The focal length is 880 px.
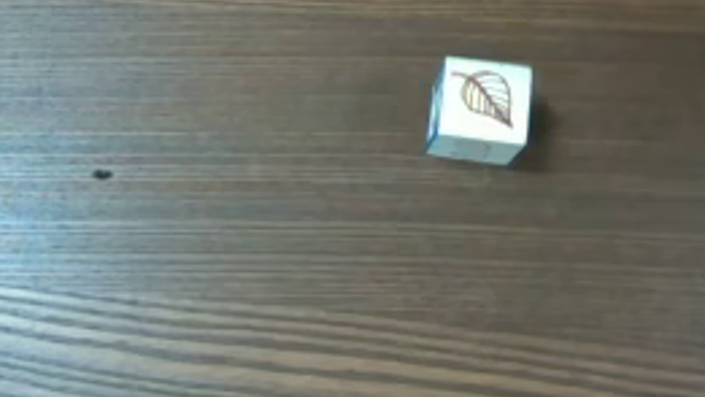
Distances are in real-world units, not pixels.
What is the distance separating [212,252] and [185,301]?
0.82 inches

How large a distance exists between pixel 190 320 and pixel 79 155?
79mm

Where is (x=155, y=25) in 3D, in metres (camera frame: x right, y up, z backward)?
(-0.080, 0.070, -0.347)

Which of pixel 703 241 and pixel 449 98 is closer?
pixel 449 98

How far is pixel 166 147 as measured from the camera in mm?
336

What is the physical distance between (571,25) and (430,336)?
0.435ft

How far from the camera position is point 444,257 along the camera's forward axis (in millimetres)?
332

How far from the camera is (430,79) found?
34.6cm

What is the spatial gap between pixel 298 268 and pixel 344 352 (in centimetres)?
3.5

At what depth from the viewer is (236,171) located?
0.336m

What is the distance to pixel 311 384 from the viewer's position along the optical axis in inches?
12.63

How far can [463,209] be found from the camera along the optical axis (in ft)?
1.104

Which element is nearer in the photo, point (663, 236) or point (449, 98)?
point (449, 98)

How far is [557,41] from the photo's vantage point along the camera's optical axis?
35.1 cm

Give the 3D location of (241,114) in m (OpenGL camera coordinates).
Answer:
(-0.044, 0.033, -0.340)

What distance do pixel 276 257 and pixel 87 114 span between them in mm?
95

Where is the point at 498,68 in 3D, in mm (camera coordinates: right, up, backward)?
(50, 46, -315)

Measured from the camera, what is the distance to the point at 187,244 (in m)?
0.329

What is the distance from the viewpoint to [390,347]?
32.5 centimetres

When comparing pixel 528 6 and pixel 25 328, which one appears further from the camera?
pixel 528 6

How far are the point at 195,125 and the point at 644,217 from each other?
0.170 meters
